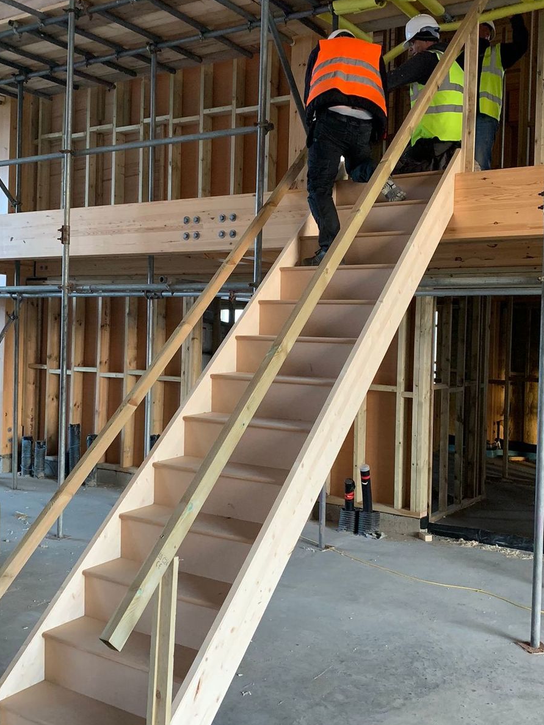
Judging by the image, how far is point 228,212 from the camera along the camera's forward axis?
5987 mm

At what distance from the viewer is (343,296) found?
15.4 ft

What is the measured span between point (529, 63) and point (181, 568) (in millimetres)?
5930

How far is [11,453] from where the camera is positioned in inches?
392

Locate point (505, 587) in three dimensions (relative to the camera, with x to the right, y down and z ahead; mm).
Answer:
(1886, 1818, 5828)

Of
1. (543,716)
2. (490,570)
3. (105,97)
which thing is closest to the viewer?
(543,716)

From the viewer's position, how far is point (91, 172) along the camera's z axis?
934 centimetres

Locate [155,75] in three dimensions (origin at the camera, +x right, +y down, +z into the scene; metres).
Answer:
(-1.30, -3.21, 8.06)

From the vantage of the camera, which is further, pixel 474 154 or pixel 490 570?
pixel 490 570

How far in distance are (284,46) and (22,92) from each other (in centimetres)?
353

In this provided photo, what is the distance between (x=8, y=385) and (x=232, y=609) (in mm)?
8009

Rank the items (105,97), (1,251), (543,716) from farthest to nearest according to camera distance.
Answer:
(105,97) → (1,251) → (543,716)

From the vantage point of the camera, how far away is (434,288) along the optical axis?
20.2 feet

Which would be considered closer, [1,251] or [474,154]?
[474,154]

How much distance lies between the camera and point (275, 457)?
399cm

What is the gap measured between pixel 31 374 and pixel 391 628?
23.1 feet

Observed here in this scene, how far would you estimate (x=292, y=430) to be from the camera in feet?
12.9

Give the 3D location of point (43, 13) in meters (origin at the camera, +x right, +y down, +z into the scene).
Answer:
(-2.14, -3.26, 6.75)

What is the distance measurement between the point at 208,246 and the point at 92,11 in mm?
2554

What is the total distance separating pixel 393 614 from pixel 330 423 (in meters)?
2.33

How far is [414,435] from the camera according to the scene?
7.43 meters

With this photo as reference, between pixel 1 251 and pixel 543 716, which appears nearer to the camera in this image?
pixel 543 716

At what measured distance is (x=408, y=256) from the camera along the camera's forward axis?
4.23 meters
